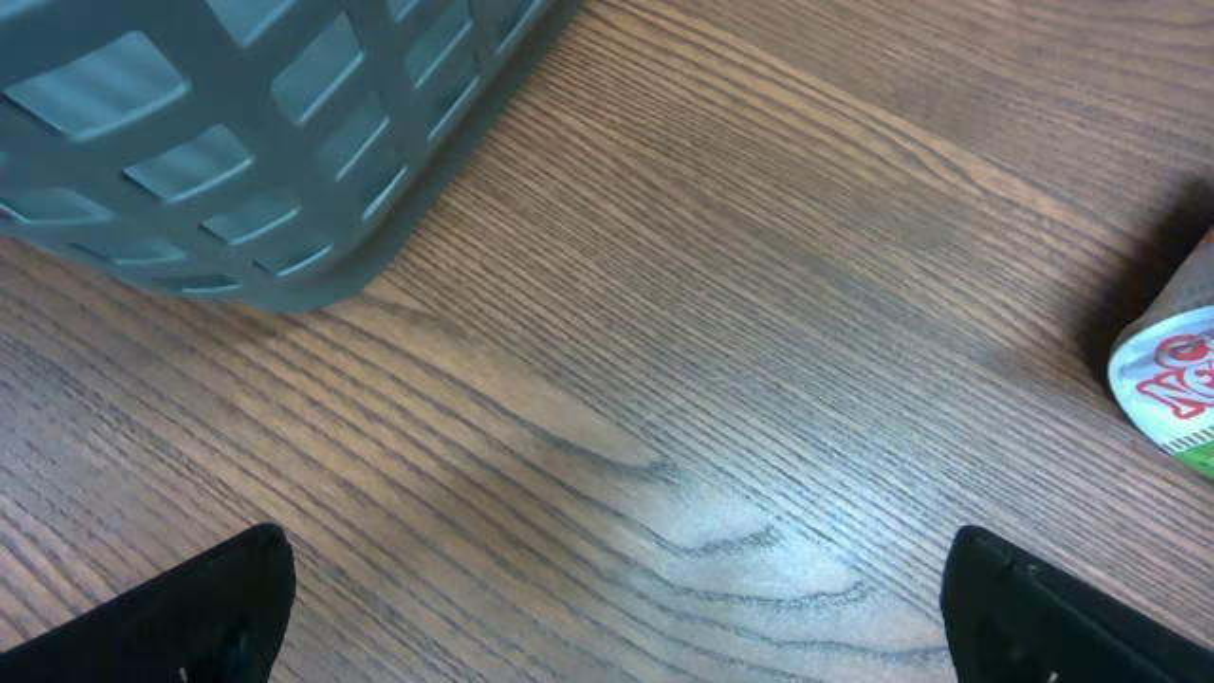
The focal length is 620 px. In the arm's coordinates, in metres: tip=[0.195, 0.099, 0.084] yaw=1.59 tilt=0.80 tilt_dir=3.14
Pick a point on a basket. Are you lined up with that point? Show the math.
Basket: at (224, 126)
Where the gripper would land if it went straight down: (599, 562)
Error right in the picture ≈ -0.074 m
Error up in the picture ≈ 0.078 m
Picture right, in the arm's axes = (cos(yaw), sin(yaw)) = (cos(1.59), sin(1.59)) = (-0.019, 1.000)
Picture up, in the arm's axes = (-sin(yaw), cos(yaw)) = (-1.000, -0.019)
Move = error right × picture right + error up × picture up = -0.074 × (-0.019, 1.000) + 0.078 × (-1.000, -0.019) = (-0.077, -0.075) m
Goal = tip + move = (0.195, 0.099) + (-0.077, -0.075) = (0.118, 0.024) m
Length of the move = √((-0.077)² + (-0.075)²) = 0.107 m
Lined up (within 0.02 m)? 0.107 ≥ 0.02, so no
